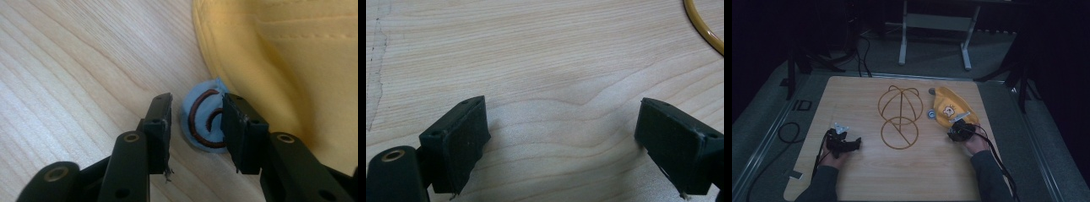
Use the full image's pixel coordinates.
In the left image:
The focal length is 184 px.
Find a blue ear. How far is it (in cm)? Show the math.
Pixel: (203, 122)
Edge pixels: (203, 150), (205, 80)
Span in pixels = √((205 - 203)² + (150 - 80)²) = 70 px
True span ≈ 4.5 cm
Distance from the camera = focal length · true span / span in pixels = 184 · 4.5 / 70 = 11.8 cm
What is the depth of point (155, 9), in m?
0.131
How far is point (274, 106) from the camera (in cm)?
9.1
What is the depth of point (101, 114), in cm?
11.2
